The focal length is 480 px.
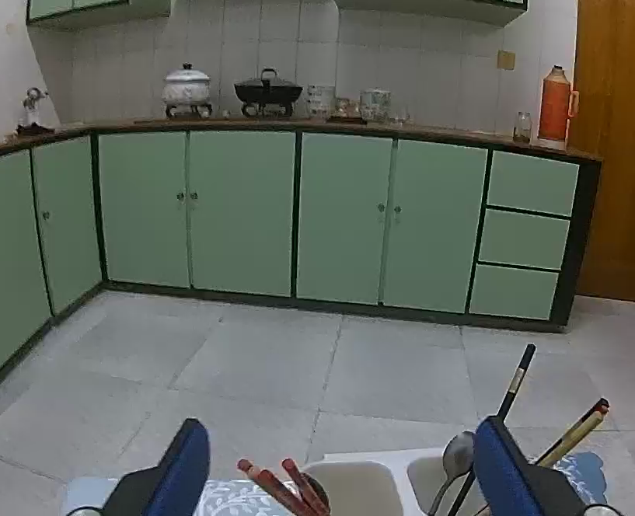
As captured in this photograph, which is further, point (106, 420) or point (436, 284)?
point (436, 284)

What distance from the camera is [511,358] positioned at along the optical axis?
5.532 feet

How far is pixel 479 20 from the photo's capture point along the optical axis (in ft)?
6.449

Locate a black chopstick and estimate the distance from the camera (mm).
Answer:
[516, 384], 334 mm

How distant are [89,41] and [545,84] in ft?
7.765

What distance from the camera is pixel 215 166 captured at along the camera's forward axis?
1.891 metres

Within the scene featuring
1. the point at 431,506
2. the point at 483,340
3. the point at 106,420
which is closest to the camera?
the point at 431,506

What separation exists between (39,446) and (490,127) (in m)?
2.266

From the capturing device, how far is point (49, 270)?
5.575 ft

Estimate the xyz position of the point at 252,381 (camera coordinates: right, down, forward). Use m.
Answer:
(-0.214, 0.403, 1.518)

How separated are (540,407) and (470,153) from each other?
956 millimetres

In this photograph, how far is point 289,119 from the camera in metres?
1.920

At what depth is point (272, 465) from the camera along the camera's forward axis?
1.149m

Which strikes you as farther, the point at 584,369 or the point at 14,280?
the point at 584,369

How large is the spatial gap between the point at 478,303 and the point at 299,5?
164.2 centimetres

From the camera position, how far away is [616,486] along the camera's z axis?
40.11 inches

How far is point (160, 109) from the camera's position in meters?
2.376

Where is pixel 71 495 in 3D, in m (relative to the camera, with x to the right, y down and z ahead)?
(-0.261, 0.240, 0.404)

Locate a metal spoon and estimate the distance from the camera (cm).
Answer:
(456,458), 33.7 cm
